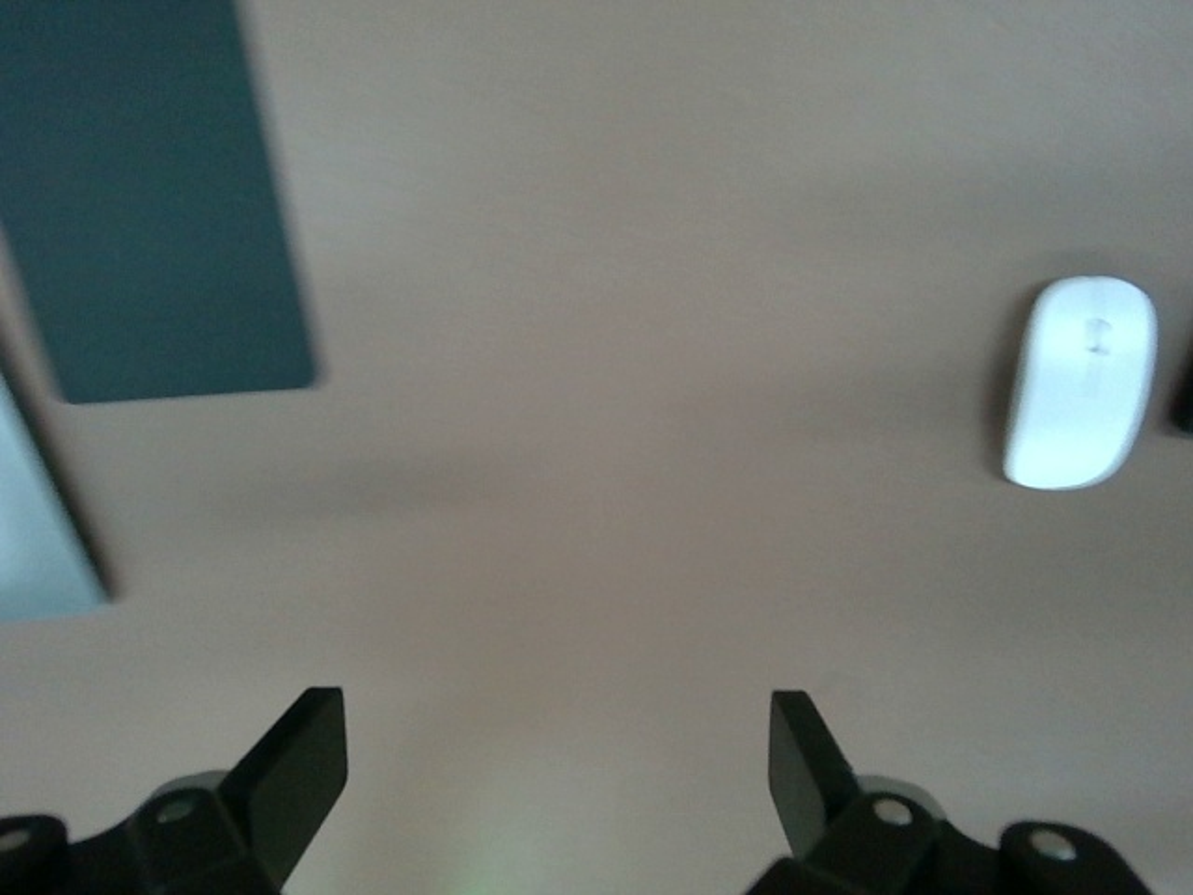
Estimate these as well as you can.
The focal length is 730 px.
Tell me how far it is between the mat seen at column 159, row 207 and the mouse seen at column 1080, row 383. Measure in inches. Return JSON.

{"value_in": 19}

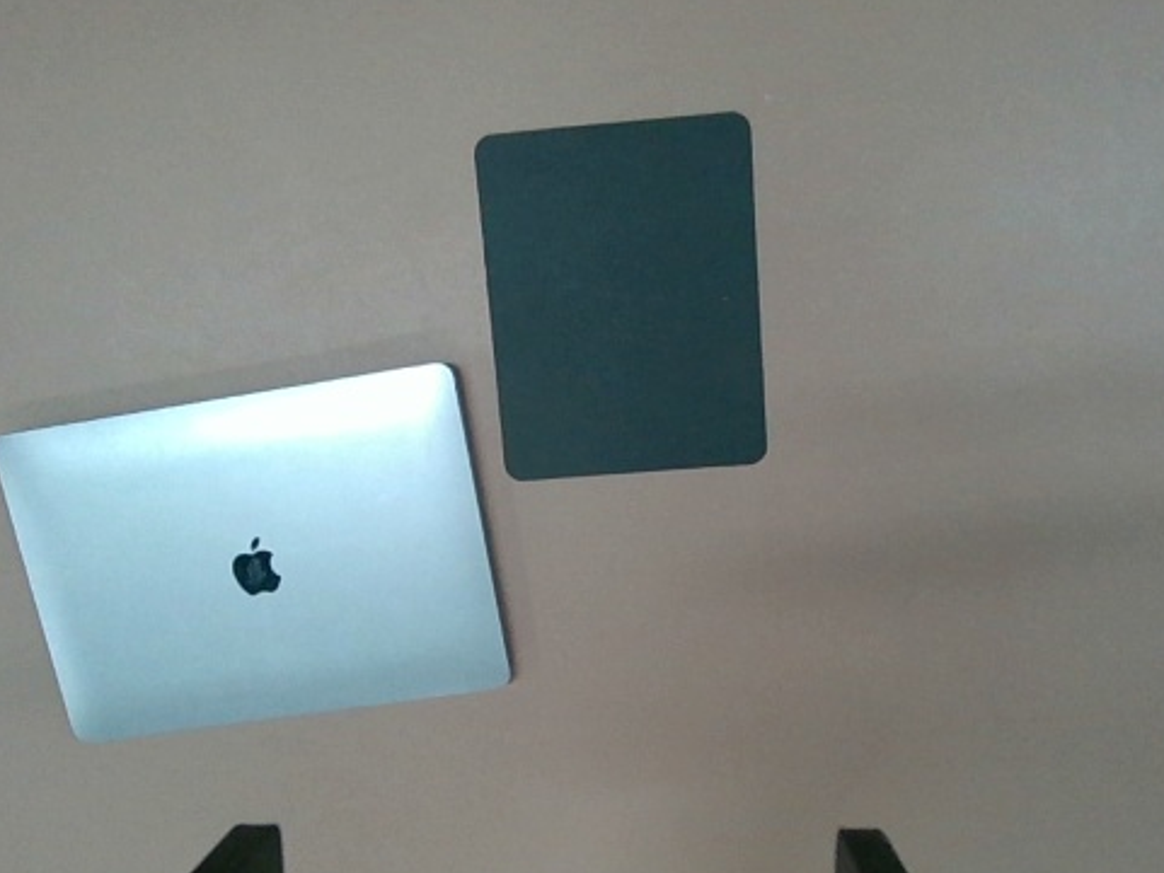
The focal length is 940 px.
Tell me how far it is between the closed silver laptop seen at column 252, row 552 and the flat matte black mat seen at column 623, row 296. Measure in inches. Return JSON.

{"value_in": 11}

